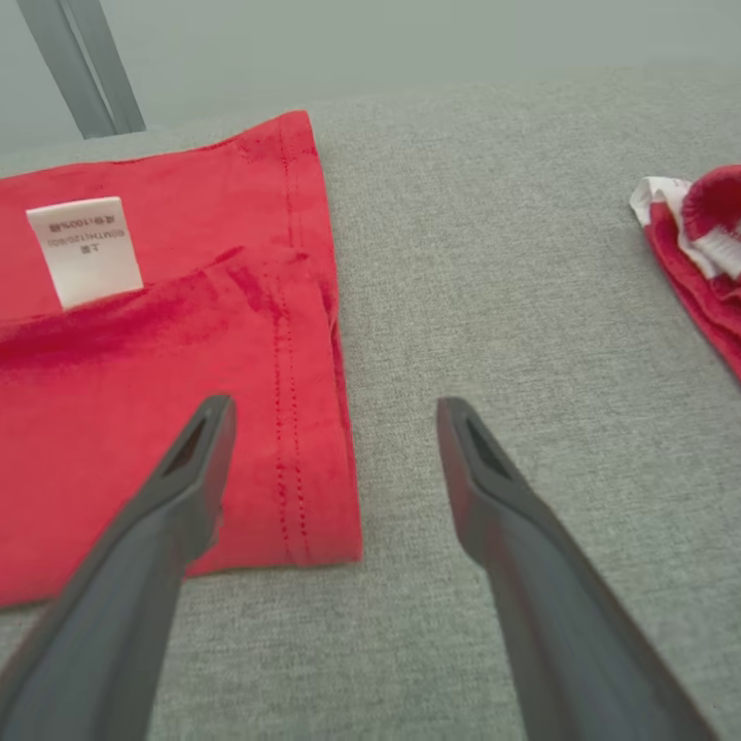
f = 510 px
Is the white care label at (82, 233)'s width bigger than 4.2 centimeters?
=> No.
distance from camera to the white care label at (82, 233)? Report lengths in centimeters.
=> 15.3 centimeters.
